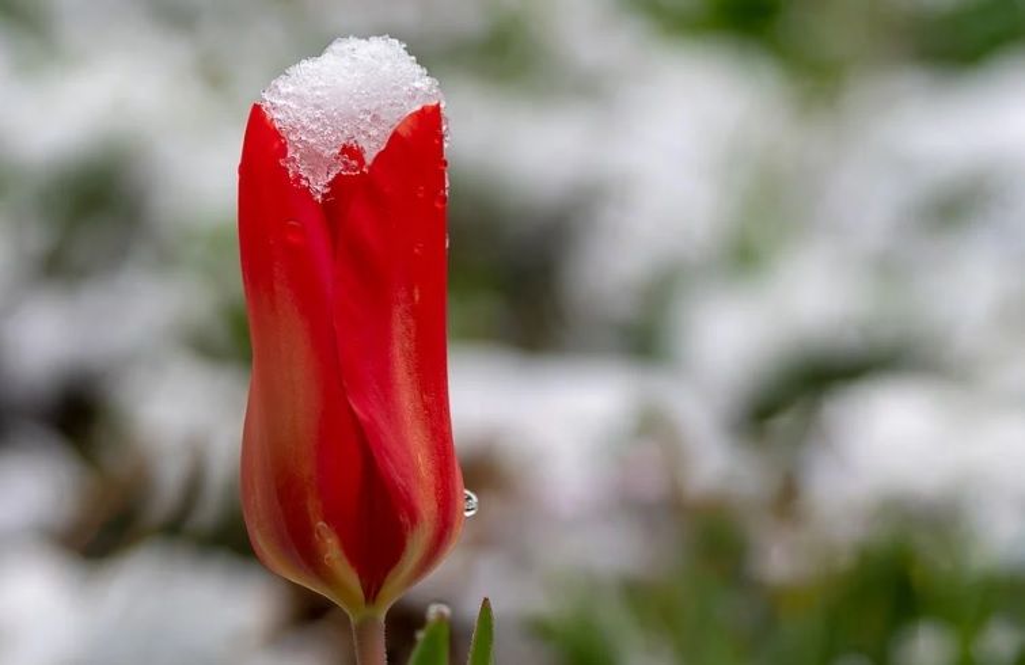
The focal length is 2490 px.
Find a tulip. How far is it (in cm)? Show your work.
Location: (349, 364)
Endpoints: (317, 116), (357, 637)
Size in the image = √((357 - 317)² + (637 - 116)²) = 523 px
Physical size ≈ 6.2 cm
Distance from the camera = focal length × physical size / size in the image = 2490 × 6.2 / 523 = 29.5 cm
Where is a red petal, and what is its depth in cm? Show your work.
Location: (292, 375)
Endpoints: (255, 106), (312, 586)
Size in the image = √((312 - 255)² + (586 - 106)²) = 483 px
Physical size ≈ 5.7 cm
Distance from the camera = focal length × physical size / size in the image = 2490 × 5.7 / 483 = 29.4 cm
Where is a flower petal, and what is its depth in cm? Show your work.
Location: (402, 333)
Endpoints: (406, 117), (418, 577)
Size in the image = √((418 - 406)² + (577 - 117)²) = 460 px
Physical size ≈ 5.4 cm
Distance from the camera = focal length × physical size / size in the image = 2490 × 5.4 / 460 = 29.2 cm
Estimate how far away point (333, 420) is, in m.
0.295
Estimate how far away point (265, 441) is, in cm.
29.6
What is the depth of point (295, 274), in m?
0.288
